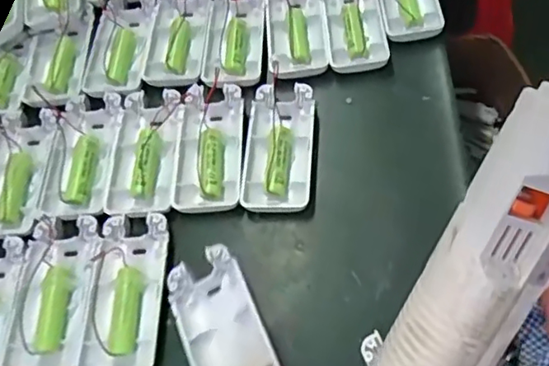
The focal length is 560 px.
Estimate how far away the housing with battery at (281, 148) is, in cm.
38.7
